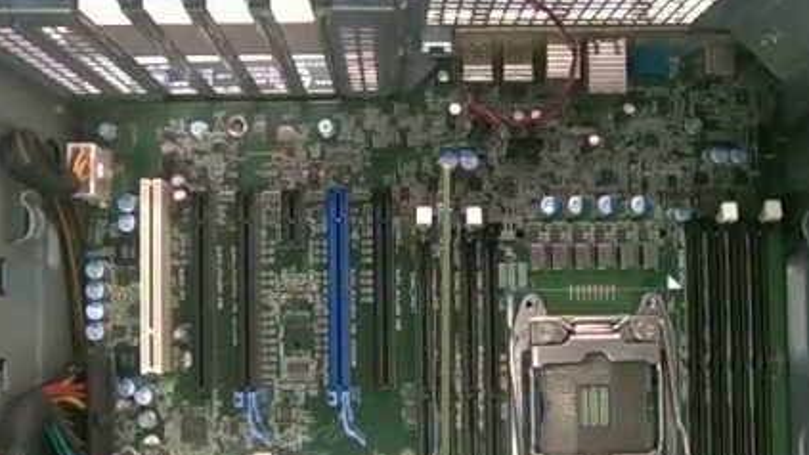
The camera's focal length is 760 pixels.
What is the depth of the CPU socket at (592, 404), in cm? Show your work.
Real size ≈ 7.6 cm
Opposite edges: (513, 407), (677, 402)
Size in the image = √((677 - 513)² + (407 - 402)²) = 164 px
Distance = focal length · real size / size in the image = 760 · 7.6 / 164 = 35.2 cm
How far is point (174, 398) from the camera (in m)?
0.343
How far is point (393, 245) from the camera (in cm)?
34.6
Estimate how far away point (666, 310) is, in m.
0.348
